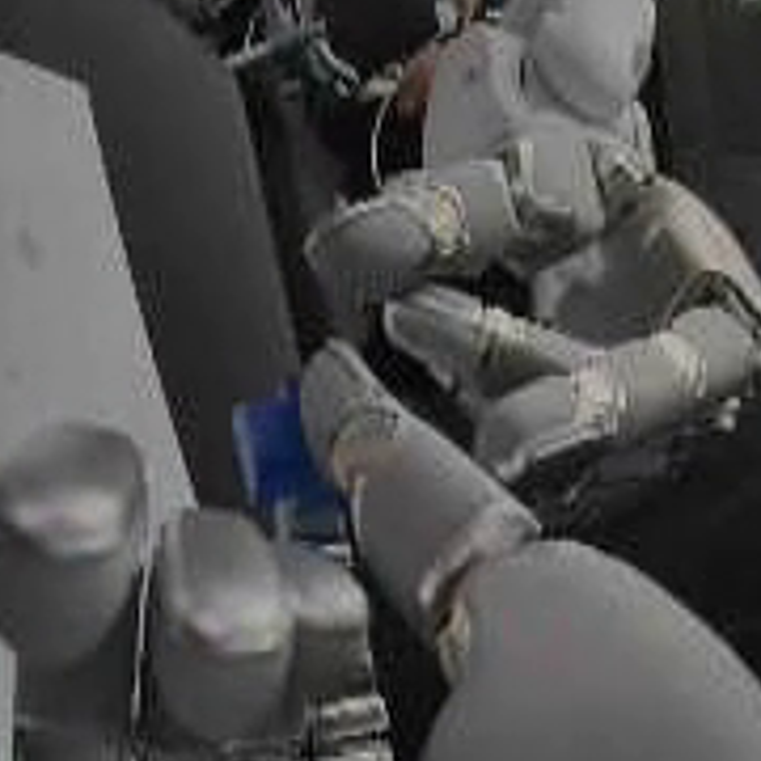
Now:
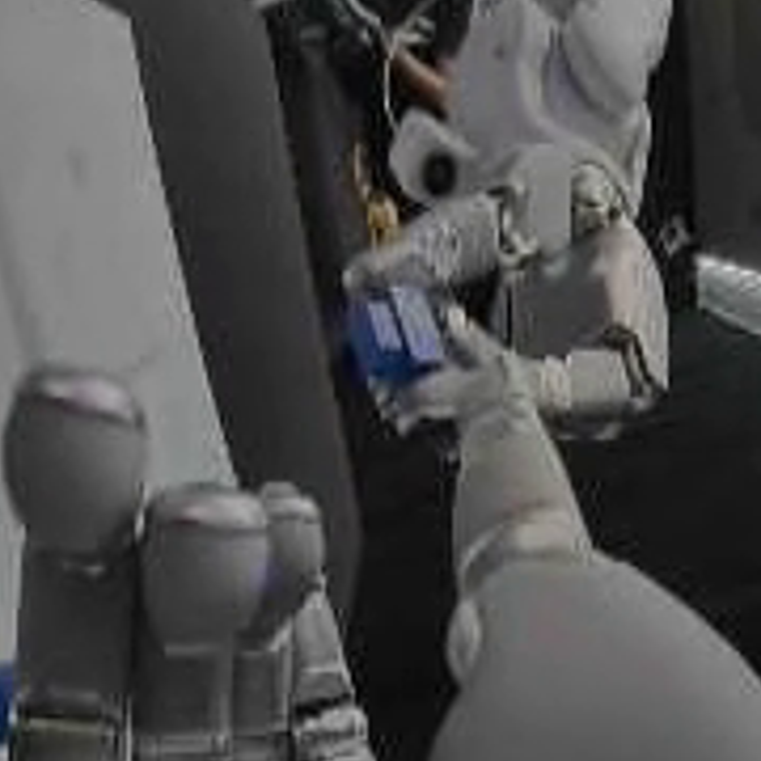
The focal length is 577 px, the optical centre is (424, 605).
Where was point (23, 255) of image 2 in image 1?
out of view
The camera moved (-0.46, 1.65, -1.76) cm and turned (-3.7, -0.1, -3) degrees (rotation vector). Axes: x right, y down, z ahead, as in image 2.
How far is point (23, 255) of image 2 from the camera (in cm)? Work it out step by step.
Same point in image 1: out of view, so can't triangulate
Estimated depth ≈ 16.4 cm
